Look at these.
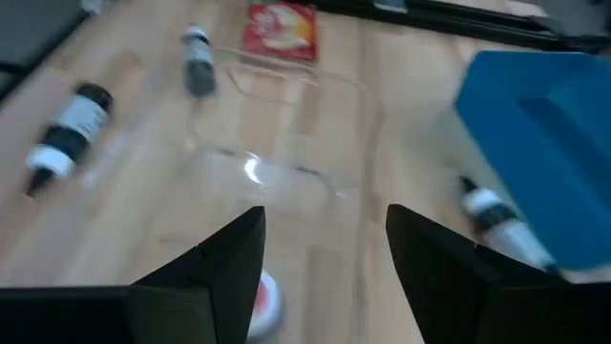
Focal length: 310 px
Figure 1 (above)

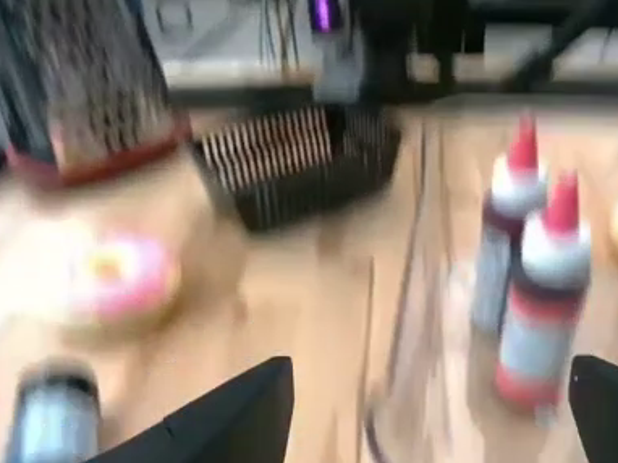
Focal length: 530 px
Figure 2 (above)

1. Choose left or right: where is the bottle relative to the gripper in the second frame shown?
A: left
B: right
B: right
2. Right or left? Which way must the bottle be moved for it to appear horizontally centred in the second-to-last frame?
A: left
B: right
B: right
